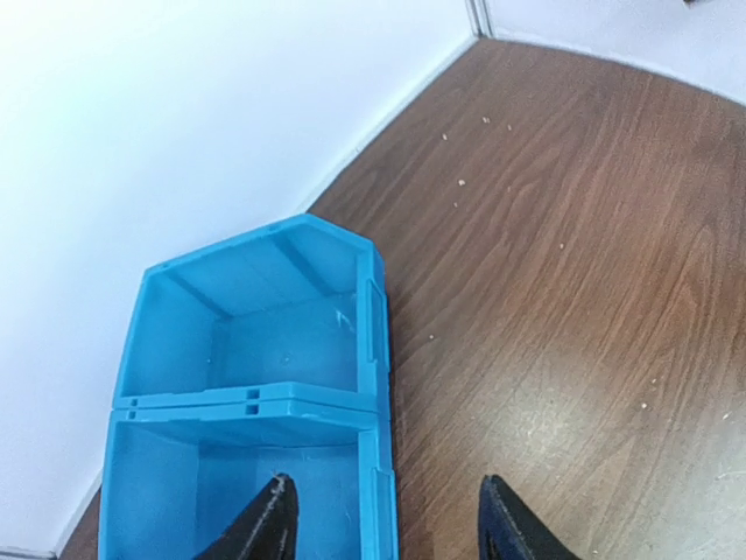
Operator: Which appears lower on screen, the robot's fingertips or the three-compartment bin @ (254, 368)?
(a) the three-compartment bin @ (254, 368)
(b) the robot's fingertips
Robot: b
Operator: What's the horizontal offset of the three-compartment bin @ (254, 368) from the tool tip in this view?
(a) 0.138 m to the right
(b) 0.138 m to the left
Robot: b
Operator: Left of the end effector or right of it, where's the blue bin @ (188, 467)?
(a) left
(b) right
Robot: a
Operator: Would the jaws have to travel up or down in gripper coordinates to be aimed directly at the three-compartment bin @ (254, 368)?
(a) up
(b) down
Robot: b
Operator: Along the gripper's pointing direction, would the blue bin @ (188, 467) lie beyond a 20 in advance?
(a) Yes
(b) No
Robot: b
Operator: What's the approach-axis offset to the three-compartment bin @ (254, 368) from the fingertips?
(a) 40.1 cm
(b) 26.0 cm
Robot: b
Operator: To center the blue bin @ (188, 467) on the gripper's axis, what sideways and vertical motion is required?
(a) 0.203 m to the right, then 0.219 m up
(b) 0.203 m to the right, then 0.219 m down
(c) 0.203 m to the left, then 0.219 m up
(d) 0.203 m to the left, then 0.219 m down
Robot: d
